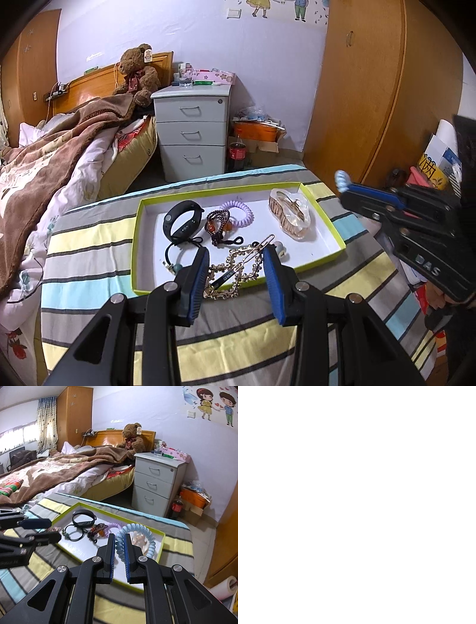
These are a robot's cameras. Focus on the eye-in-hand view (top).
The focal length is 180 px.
Query: please estimate depth for the green tray seen at (324, 220)
(Unit: meters)
Result: Close to 0.263 m.
Query: Need depth of the striped counter seen at (89, 244) from the camera. (Unit: meters)
Result: 0.220 m.
Query: Could you figure out which of the gold hair clip seen at (237, 272) and the surface at (308, 161) is farther away?
Result: the surface at (308, 161)
Query: Estimate how far from the lens the surface at (272, 72) is. (Unit: meters)
Result: I'd say 1.026 m.
Query: Is the surface at (376, 115) less than 0.2 m out from the lens? Return a boolean.
Result: false
Query: Between the surface at (294, 188) and the surface at (324, 93), how much farther out is the latter, in meters?
Result: It's 0.606 m deeper.
